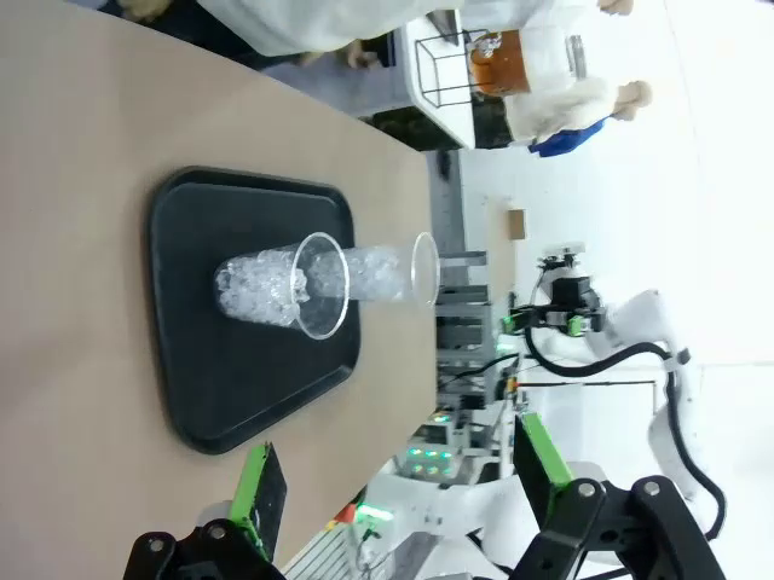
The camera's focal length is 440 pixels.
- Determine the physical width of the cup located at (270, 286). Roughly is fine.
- Best guess: 7 centimetres.
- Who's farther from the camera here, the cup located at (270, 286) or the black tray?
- The black tray is farther.
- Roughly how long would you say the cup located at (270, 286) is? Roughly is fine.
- Estimated 12 centimetres.
